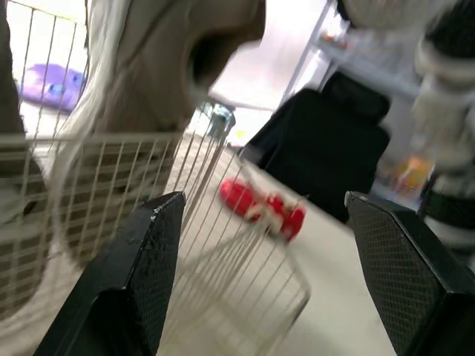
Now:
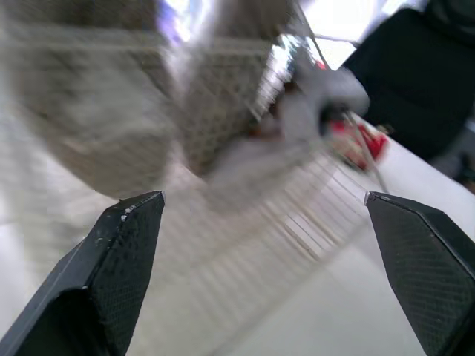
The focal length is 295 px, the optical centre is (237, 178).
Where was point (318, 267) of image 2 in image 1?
out of view
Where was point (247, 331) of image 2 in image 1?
out of view
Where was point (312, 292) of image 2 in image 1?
out of view
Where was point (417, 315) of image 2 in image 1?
on the gripper
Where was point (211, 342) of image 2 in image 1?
out of view
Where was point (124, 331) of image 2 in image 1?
on the gripper
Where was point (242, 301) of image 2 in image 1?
out of view
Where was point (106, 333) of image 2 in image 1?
on the gripper
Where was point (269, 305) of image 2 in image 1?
out of view
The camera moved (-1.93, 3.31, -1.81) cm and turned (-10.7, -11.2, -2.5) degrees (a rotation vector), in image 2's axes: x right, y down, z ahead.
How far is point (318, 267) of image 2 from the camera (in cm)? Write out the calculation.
Match in image 1: out of view, so can't triangulate
Depth by eye ≈ 31.9 cm
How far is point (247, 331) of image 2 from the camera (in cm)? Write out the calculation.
Match in image 1: out of view, so can't triangulate
Depth by eye ≈ 24.0 cm
